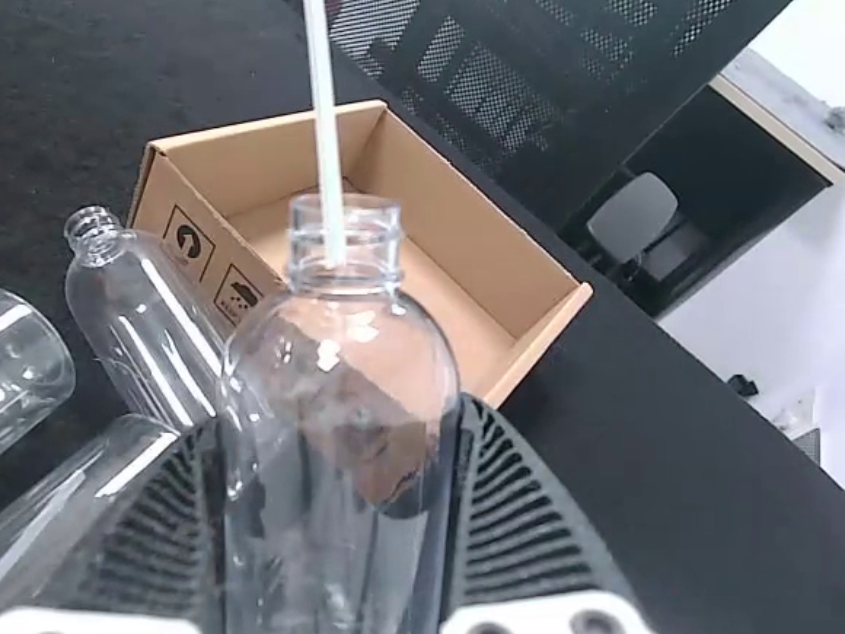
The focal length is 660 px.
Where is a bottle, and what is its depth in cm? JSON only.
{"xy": [341, 370], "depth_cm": 10.6}
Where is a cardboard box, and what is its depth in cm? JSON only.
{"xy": [219, 229], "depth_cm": 24.4}
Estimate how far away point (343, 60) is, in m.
0.489
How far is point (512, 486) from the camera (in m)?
0.100
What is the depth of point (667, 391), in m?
0.400
